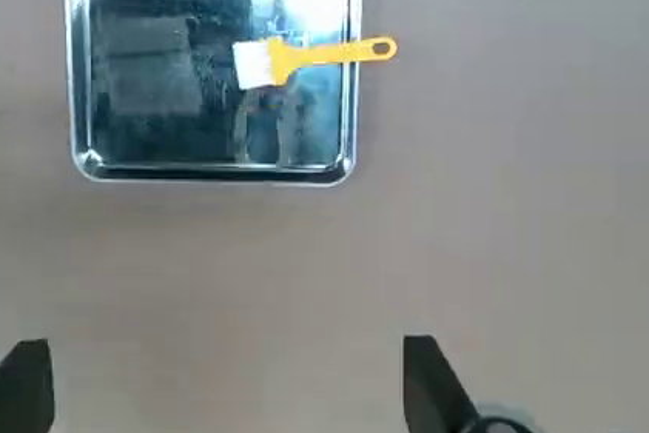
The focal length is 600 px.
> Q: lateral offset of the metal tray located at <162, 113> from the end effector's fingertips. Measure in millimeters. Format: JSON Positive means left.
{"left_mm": 92}
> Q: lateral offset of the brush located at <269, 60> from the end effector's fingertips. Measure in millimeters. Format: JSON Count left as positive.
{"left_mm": -10}
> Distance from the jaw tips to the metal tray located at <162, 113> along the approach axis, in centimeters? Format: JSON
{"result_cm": 42.3}
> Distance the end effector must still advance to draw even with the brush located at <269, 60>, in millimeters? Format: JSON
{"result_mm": 414}
